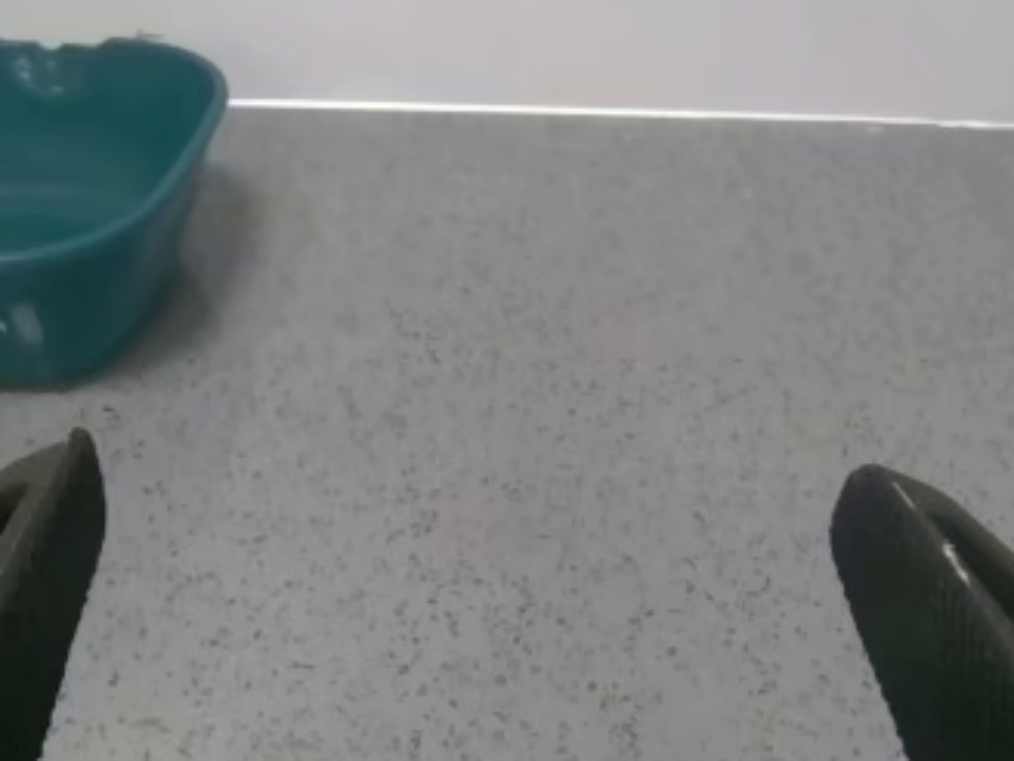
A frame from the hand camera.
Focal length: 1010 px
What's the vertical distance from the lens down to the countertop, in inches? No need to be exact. 10
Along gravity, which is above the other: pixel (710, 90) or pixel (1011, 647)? pixel (1011, 647)
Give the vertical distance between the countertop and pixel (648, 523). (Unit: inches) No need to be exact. 0
